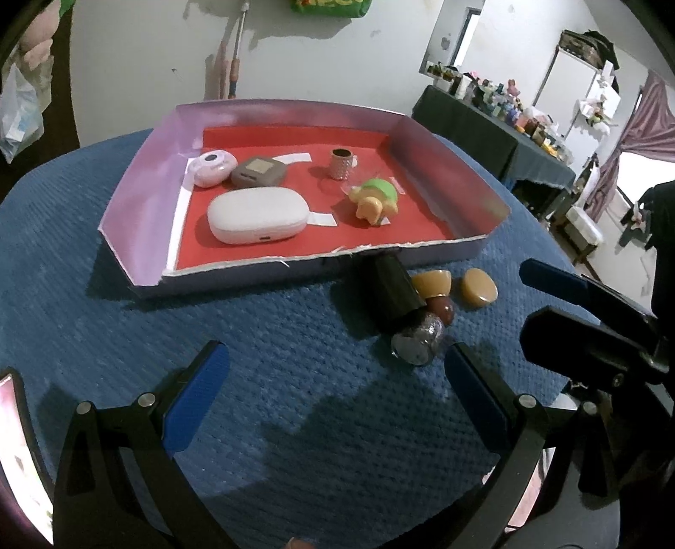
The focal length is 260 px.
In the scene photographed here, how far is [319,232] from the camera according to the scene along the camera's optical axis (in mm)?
223

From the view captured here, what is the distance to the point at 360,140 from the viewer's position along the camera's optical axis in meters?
0.331

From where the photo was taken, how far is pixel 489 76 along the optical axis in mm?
1180

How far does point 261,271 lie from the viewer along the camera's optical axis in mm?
152

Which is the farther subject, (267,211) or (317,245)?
(317,245)

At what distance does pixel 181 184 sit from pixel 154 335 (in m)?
0.169

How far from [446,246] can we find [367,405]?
13.6cm

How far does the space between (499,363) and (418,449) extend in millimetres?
104

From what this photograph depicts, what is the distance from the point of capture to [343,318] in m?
0.179

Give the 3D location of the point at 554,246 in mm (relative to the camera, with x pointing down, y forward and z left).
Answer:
(-48, 341, -381)

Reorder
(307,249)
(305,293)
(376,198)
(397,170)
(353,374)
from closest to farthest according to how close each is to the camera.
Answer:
1. (353,374)
2. (305,293)
3. (307,249)
4. (376,198)
5. (397,170)

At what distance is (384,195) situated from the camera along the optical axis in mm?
227

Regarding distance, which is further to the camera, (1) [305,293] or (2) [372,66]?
(2) [372,66]

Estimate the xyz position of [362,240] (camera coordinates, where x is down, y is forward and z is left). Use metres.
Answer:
(-0.030, 0.229, -0.022)

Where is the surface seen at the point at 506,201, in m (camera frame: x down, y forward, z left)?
(-0.129, 0.389, -0.306)

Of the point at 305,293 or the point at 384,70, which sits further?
the point at 384,70

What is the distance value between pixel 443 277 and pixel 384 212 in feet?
0.288

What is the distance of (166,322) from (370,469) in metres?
0.155

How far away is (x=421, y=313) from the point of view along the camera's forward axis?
16.4 cm

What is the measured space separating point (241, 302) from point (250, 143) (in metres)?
0.224

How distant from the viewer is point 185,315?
151 millimetres

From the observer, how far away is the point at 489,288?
0.683 feet

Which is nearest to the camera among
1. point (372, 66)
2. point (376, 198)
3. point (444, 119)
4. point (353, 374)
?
point (353, 374)
